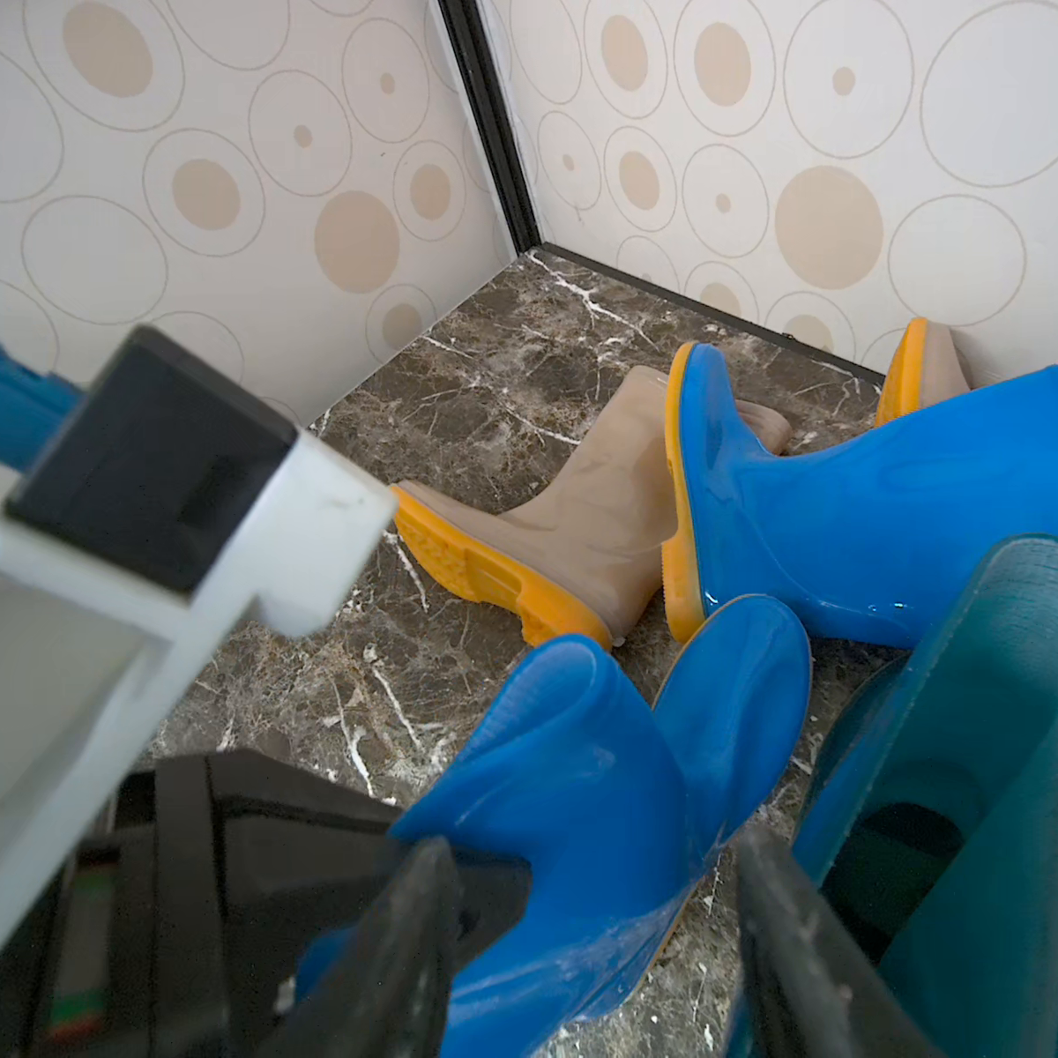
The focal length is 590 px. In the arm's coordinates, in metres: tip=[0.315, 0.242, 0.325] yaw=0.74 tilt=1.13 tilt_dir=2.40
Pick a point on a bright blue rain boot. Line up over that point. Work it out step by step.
Bright blue rain boot: pixel (858, 531)
Going straight down, the gripper lands at: (698, 974)
Error right in the image ~ 0.128 m
Error up in the image ~ 0.215 m
Image right, in the arm's axes = (cos(yaw), sin(yaw)) = (cos(0.74), sin(0.74)) = (0.738, 0.674)
Image up, in the arm's axes = (-sin(yaw), cos(yaw)) = (-0.674, 0.738)
Move = error right * image right + error up * image up = 0.128 * (0.738, 0.674) + 0.215 * (-0.674, 0.738) = (-0.050, 0.245) m
Goal = tip + move = (0.315, 0.242) + (-0.050, 0.245) = (0.265, 0.487) m
Distance to move = sqrt((-0.050)**2 + 0.245**2) = 0.250 m
Lined up before the move (within 0.02 m)? 0.250 >= 0.02, so no
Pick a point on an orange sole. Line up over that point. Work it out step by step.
Orange sole: pixel (465, 563)
Going straight down, the gripper lands at: (698, 974)
Error right in the image ~ -0.152 m
Error up in the image ~ 0.237 m
Image right, in the arm's axes = (cos(yaw), sin(yaw)) = (cos(0.74), sin(0.74)) = (0.738, 0.674)
Image up, in the arm's axes = (-sin(yaw), cos(yaw)) = (-0.674, 0.738)
Move = error right * image right + error up * image up = -0.152 * (0.738, 0.674) + 0.237 * (-0.674, 0.738) = (-0.272, 0.072) m
Goal = tip + move = (0.315, 0.242) + (-0.272, 0.072) = (0.043, 0.314) m
Distance to move = sqrt((-0.272)**2 + 0.072**2) = 0.281 m
Lined up before the move (within 0.02 m)? 0.281 >= 0.02, so no
